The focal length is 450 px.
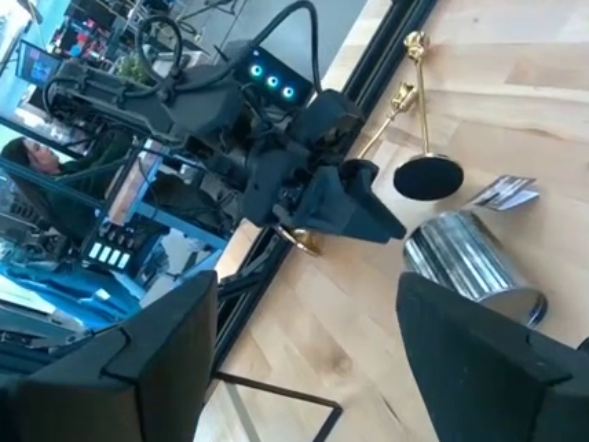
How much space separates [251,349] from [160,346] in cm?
59.5

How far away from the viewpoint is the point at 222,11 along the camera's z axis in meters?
4.52

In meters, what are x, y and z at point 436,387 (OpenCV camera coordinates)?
(0.028, 0.033, 0.089)

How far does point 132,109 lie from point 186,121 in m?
0.16

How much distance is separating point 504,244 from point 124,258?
1.84 m

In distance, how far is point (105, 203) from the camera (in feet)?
6.25

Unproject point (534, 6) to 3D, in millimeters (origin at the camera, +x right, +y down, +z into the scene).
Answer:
(255, -229, 482)

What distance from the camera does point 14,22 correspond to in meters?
3.94

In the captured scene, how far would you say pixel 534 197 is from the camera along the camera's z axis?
39.5cm

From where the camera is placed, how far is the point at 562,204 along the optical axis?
1.231ft

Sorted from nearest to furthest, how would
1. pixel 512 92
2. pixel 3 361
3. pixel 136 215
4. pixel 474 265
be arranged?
pixel 474 265
pixel 512 92
pixel 3 361
pixel 136 215

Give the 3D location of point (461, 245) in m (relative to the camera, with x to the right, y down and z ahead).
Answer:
(0.128, 0.019, 0.350)

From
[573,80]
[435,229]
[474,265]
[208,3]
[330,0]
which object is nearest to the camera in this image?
[474,265]

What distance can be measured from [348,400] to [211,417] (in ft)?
0.50

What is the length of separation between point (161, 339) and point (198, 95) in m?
0.34

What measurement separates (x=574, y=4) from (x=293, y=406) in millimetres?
514

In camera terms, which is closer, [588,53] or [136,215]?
[588,53]

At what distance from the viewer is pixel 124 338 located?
69mm

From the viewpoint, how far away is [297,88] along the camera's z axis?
2.69 metres

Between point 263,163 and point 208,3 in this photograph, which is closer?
point 263,163

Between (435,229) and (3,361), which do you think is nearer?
(435,229)

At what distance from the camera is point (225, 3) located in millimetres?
4497

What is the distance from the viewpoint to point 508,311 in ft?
1.11
